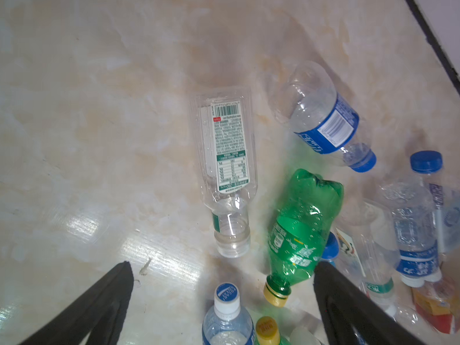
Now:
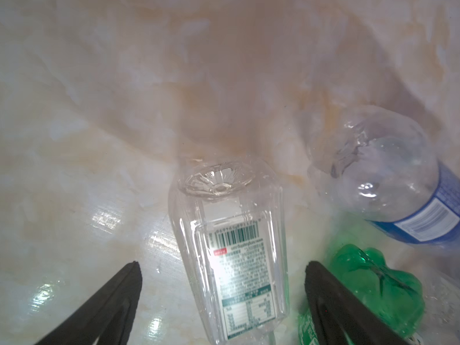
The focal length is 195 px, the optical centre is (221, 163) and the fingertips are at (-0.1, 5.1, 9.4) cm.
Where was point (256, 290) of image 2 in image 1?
[237, 152]
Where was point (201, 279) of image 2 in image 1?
[205, 139]
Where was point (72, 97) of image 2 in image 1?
[124, 43]
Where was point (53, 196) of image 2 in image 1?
[101, 109]
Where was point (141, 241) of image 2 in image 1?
[156, 153]
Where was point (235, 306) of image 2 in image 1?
[224, 162]
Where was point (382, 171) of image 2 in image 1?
[306, 93]
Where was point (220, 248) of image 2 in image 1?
[217, 116]
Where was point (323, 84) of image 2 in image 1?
[277, 56]
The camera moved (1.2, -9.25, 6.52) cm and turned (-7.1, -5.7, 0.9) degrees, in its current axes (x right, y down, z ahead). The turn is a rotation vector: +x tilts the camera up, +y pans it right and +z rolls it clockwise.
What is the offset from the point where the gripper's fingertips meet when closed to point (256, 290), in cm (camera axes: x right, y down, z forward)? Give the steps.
Match in image 1: (237, 152)
Lens distortion: small
Corrected for the turn = (237, 152) rotated by (7.1, 5.7, -0.9) degrees = (257, 127)
Shift in y = 127 - 290 = -163 px
Pixels from centre = 127 - 163 = -36 px
Depth = (focal length * move down - pixels from centre * move ahead) / shift = (195 * (-9.25) - (-36) * 6.52) / (-163) = (-1803.75 - (-234.72)) / (-163) = -1569.03 / (-163) = 9.6 cm
Right of the camera: about 1.7 cm
Down from the camera: about 5.8 cm
Offset = (right, down, depth) - fingertips = (1.7, 5.8, 9.6) - (-0.1, 5.1, 9.4) = (1.8, 0.7, 0.2) cm
If I closed now, would that point be between the fingertips? yes
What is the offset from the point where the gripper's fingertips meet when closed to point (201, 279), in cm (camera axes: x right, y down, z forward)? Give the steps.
Match in image 1: (205, 139)
Lens distortion: small
Corrected for the turn = (205, 139) rotated by (7.1, 5.7, -0.9) degrees = (224, 114)
Shift in y = 114 - 279 = -165 px
Pixels from centre = 114 - 163 = -49 px
Depth = (focal length * move down - pixels from centre * move ahead) / shift = (195 * (-9.25) - (-49) * 6.52) / (-165) = (-1803.75 - (-319.48)) / (-165) = -1484.27 / (-165) = 9.0 cm
Right of the camera: about -0.9 cm
Down from the camera: about 5.0 cm
Offset = (right, down, depth) - fingertips = (-0.9, 5.0, 9.0) - (-0.1, 5.1, 9.4) = (-0.8, -0.1, -0.4) cm
If I closed now, would that point be between the fingertips? yes
